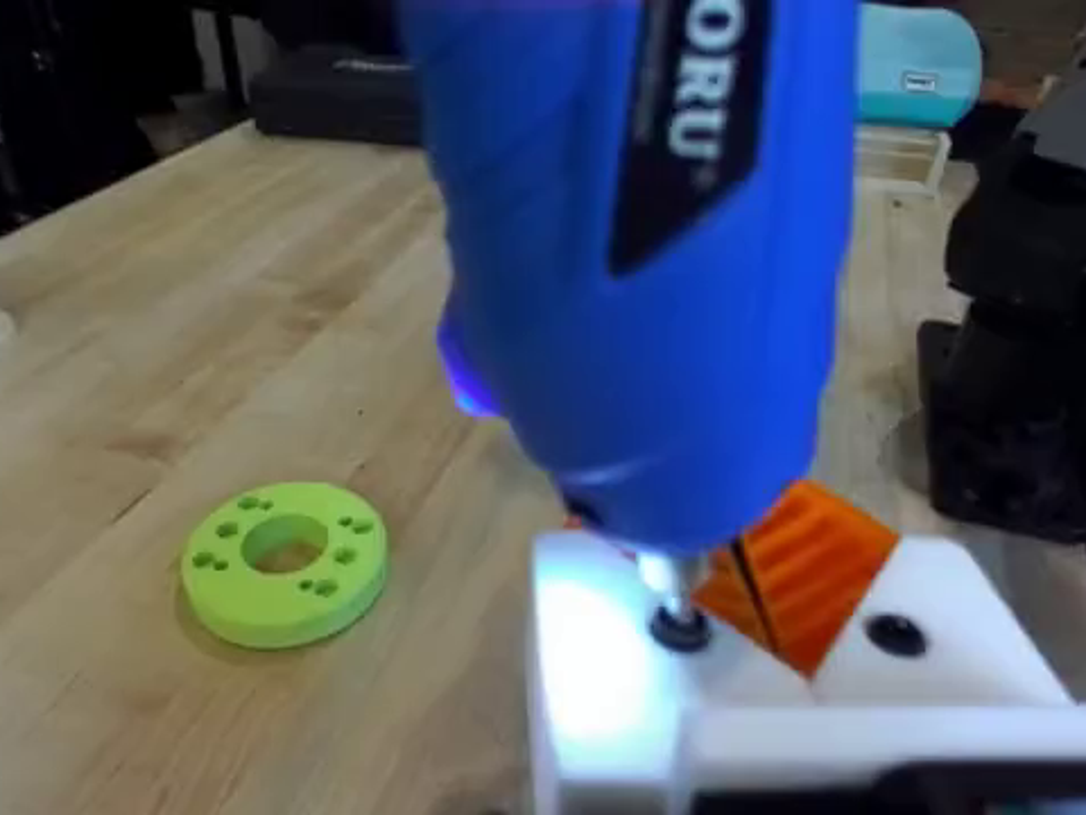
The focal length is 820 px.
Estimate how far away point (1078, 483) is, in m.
0.420
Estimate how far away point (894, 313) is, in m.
0.591
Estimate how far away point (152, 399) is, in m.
0.489
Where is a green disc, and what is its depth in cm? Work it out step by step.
Location: (286, 558)
Endpoints: (182, 565), (385, 565)
Apparent size = 385 − 182 = 203 px
Real size ≈ 8.7 cm
Distance = focal length × real size ÷ apparent size = 820 × 8.7 ÷ 203 = 35.1 cm
